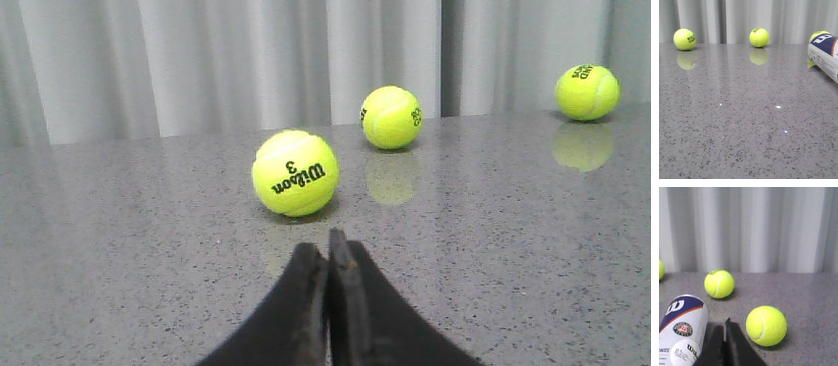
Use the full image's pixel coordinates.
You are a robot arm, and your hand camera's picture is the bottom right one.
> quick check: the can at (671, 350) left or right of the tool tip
left
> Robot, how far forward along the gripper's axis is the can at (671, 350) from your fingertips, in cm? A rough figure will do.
16cm
